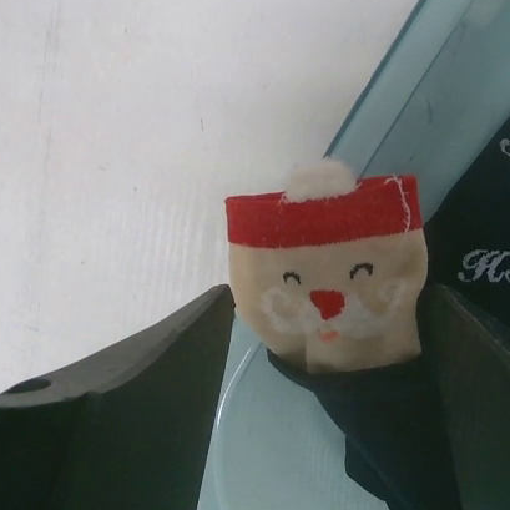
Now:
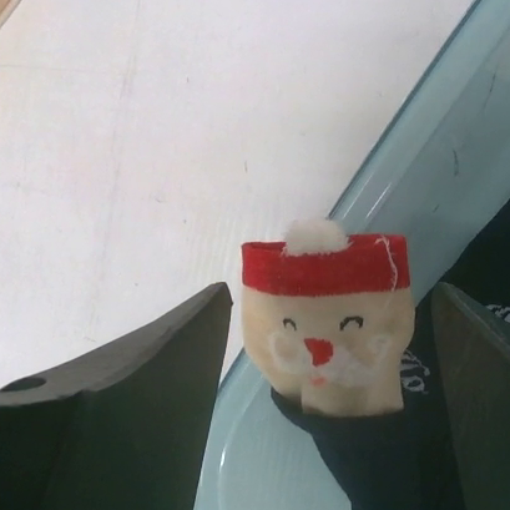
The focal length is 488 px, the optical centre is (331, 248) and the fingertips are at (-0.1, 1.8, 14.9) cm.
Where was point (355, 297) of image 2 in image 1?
[365, 242]
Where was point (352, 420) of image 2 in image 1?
[367, 372]
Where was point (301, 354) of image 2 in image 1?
[304, 310]
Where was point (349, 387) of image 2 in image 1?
[362, 338]
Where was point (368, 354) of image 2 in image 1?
[380, 302]
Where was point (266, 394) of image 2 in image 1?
[263, 359]
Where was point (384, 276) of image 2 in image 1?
[396, 217]
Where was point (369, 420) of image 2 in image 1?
[386, 369]
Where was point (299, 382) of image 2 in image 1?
[303, 340]
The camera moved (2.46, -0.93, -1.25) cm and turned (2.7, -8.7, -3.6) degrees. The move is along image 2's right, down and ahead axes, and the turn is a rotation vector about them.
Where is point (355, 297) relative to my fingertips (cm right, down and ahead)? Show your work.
Match in image 1: (365, 242)
Lens distortion: small
With the camera's turn undone = (365, 242) rotated by (-2.7, 8.7, 3.6) degrees = (440, 270)
Disparity in x = 440 - 355 = 85 px
Pixels from centre = 440 - 331 = 109 px
Depth = (focal length * move right - pixels from centre * move ahead) / disparity = (488 * 2.46 - 109 * (-1.25)) / 85 = (1200.48 - (-136.25)) / 85 = 1336.73 / 85 = 15.7 cm
Right of the camera = (x - centre x) * depth / focal length = (355 - 331) * 15.7 / 488 = 0.8 cm
Down from the camera = (y - centre y) * depth / focal length = (297 - 248) * 15.7 / 488 = 1.6 cm
From the fingertips = (right, down, depth) - fingertips = (0.8, 1.6, 15.7) - (-0.1, 1.8, 14.9) = (0.9, -0.2, 0.8) cm
Between the fingers? maybe
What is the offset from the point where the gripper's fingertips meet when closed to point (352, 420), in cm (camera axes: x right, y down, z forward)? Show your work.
Match in image 1: (367, 372)
Lens distortion: small
With the camera's turn undone = (367, 372) rotated by (-2.7, 8.7, 3.6) degrees = (435, 404)
Disparity in x = 435 - 352 = 83 px
Pixels from centre = 435 - 331 = 104 px
Depth = (focal length * move right - pixels from centre * move ahead) / disparity = (488 * 2.46 - 104 * (-1.25)) / 83 = (1200.48 - (-130)) / 83 = 1330.48 / 83 = 16.0 cm
Right of the camera = (x - centre x) * depth / focal length = (352 - 331) * 16.0 / 488 = 0.7 cm
Down from the camera = (y - centre y) * depth / focal length = (420 - 248) * 16.0 / 488 = 5.6 cm
From the fingertips = (right, down, depth) - fingertips = (0.7, 5.6, 16.0) - (-0.1, 1.8, 14.9) = (0.8, 3.8, 1.1) cm
Between the fingers? no
